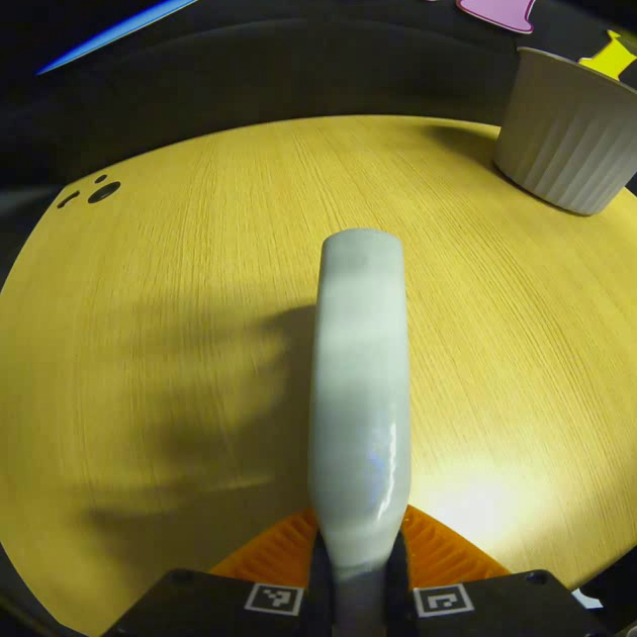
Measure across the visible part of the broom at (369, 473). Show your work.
Actual size ≈ 3.5 cm
Edge pixels: (309, 473), (411, 473)
Size in pixels = 411 − 309 = 102 px
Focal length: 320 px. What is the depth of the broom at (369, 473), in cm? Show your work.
Depth = focal length × actual size / size in pixels = 320 × 3.5 / 102 = 11.0 cm
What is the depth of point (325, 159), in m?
0.290
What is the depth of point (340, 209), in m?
0.252
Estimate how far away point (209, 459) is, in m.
0.165
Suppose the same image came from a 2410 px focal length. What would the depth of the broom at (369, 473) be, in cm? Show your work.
Depth = focal length × actual size / size in pixels = 2410 × 3.5 / 102 = 82.7 cm
